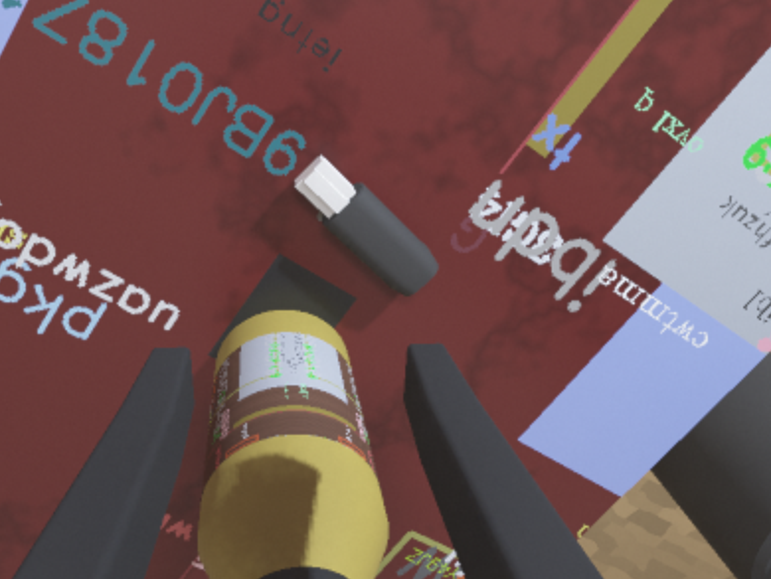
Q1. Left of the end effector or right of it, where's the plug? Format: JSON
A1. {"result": "right"}

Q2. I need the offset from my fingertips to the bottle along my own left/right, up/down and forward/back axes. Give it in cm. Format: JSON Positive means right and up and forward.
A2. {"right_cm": 0, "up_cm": -4, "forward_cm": 0}

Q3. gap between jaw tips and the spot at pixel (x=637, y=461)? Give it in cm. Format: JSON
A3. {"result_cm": 20}

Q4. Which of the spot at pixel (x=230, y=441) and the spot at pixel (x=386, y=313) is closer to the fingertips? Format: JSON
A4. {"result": "spot at pixel (x=230, y=441)"}

